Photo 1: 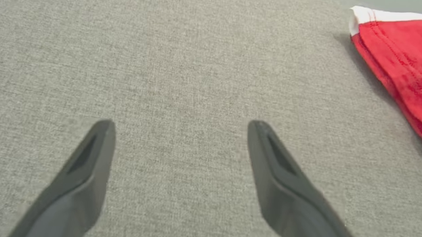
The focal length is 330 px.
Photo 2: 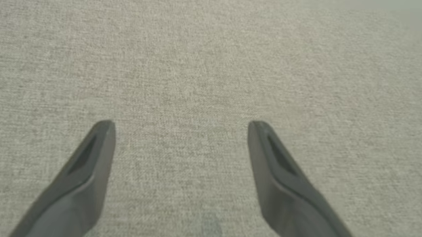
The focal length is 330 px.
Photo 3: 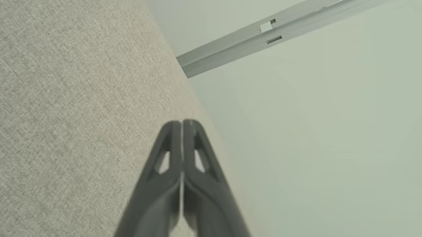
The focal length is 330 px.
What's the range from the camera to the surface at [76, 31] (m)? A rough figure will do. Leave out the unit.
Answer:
0.25
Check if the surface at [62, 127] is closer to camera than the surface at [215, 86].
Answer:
Yes.
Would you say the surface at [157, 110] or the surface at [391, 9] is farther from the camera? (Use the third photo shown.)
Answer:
surface at [391, 9]
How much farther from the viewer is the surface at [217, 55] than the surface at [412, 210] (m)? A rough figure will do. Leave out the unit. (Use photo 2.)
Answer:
0.03
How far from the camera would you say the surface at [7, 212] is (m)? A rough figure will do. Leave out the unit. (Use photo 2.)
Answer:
0.11
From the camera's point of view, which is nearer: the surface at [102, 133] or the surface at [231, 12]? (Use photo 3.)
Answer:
surface at [102, 133]
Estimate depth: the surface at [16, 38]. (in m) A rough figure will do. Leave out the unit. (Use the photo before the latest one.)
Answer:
0.16
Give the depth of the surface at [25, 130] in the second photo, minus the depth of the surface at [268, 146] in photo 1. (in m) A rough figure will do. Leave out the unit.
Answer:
0.04
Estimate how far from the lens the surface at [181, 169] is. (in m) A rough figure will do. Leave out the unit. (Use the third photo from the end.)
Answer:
0.17
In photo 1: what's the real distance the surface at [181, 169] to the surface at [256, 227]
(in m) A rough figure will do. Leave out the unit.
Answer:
0.05
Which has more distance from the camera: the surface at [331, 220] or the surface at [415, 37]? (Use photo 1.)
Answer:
surface at [415, 37]
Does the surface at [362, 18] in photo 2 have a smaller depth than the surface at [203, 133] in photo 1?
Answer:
No.
